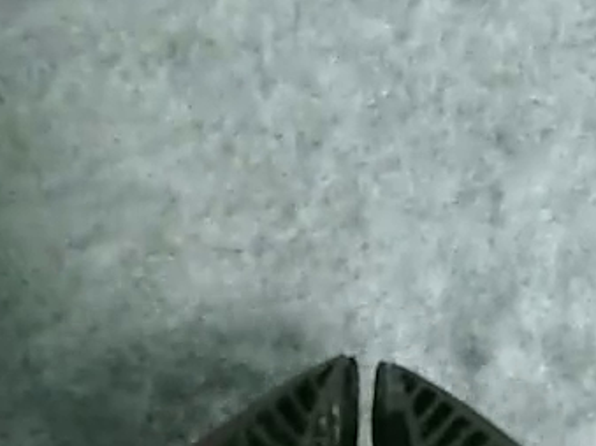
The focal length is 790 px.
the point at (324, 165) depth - 6 inches
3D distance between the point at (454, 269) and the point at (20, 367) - 3 inches
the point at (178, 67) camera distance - 7 inches
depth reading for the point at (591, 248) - 6 inches
